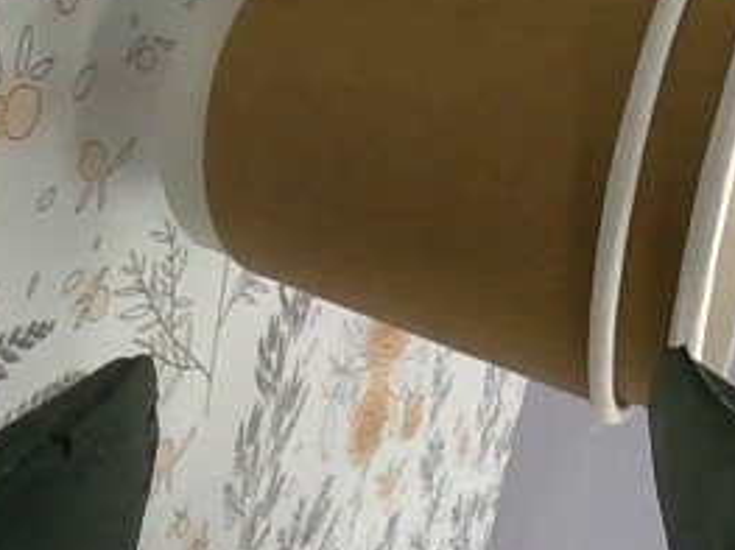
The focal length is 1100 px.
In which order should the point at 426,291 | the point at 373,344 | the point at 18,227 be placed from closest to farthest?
the point at 426,291
the point at 18,227
the point at 373,344

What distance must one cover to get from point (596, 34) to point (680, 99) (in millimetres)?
19

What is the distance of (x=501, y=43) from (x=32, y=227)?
0.346ft

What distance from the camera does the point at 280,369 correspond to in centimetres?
33.3

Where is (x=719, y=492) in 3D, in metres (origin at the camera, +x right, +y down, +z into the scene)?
(0.037, 0.023, 0.116)

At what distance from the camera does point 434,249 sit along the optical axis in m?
0.189

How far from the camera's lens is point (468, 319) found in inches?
7.57

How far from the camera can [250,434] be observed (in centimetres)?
32.8

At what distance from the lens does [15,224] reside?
0.734 ft

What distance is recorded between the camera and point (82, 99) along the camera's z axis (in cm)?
23.0

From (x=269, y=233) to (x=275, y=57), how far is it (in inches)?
1.33

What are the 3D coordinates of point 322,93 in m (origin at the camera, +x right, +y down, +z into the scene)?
(-0.008, -0.033, 0.201)

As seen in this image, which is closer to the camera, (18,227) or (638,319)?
(638,319)

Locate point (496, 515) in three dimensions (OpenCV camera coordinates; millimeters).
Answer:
(70, 129, 593)

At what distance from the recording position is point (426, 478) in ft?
1.529

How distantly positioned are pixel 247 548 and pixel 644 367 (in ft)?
0.661

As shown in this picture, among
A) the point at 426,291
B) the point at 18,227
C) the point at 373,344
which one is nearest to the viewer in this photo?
the point at 426,291

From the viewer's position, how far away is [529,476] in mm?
586

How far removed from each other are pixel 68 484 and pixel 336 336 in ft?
0.811

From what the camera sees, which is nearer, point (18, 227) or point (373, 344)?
point (18, 227)

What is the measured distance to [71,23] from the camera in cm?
22.3

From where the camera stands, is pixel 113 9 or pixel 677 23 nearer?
pixel 677 23

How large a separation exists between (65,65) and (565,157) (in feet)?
0.357
